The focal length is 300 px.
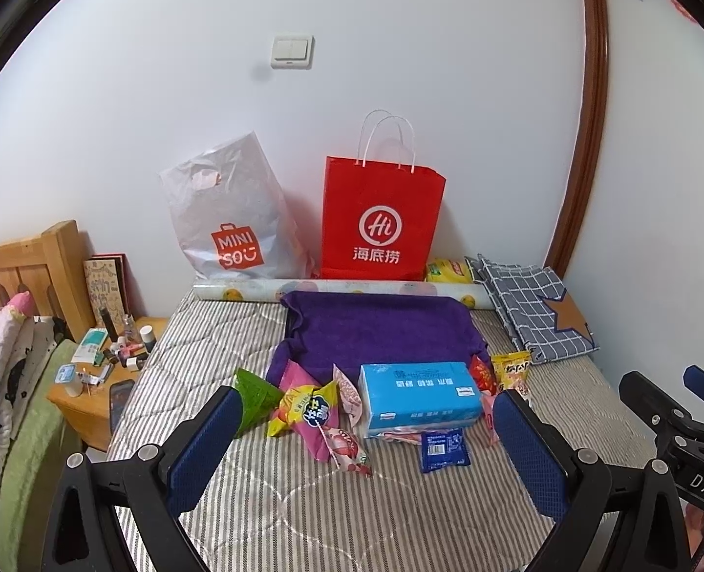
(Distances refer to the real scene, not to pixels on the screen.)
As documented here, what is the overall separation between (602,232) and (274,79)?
894mm

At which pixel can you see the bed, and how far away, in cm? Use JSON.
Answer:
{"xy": [342, 514], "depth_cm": 25.3}

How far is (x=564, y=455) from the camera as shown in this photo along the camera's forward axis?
0.058 m

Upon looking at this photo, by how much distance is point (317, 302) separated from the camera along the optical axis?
56.8 cm

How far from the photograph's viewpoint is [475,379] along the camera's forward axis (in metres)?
0.387

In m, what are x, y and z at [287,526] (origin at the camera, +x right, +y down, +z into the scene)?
(-0.071, 0.247, 0.232)

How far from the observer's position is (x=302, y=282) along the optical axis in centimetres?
57.8

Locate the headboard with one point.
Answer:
(30,270)

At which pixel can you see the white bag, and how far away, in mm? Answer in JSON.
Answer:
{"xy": [230, 216], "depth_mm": 499}

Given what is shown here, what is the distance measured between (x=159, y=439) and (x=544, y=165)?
1.008 meters

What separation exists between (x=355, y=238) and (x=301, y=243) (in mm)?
119

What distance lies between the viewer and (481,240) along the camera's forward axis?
2.485 feet

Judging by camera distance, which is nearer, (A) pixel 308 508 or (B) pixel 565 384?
(A) pixel 308 508

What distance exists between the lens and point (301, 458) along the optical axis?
310mm

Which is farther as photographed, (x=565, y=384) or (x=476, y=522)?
(x=565, y=384)

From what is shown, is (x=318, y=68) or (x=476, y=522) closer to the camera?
(x=476, y=522)

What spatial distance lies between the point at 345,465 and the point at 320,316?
0.313 metres

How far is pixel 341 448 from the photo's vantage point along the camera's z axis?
29.1 centimetres

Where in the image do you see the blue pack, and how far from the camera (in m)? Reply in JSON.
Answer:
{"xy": [418, 396], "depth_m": 0.343}

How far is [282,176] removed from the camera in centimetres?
63.9

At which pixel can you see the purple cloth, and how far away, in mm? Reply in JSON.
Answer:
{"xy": [381, 330], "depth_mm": 539}

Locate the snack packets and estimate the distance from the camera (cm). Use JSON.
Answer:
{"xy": [313, 411], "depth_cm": 32.0}

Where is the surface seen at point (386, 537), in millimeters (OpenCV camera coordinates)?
(32, 260, 231)
